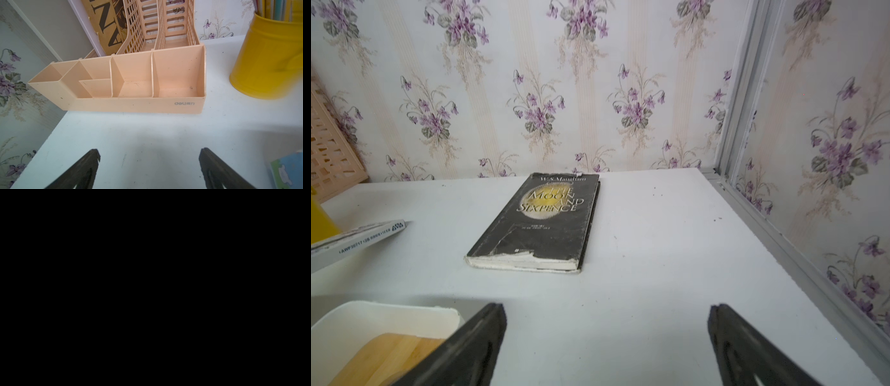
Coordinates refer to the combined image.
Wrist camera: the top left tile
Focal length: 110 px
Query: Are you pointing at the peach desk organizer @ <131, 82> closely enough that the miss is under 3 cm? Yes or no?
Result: no
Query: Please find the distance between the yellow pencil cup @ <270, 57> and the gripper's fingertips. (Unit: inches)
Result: 8 in
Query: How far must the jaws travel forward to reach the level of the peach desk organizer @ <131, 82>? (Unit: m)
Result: 0.16 m
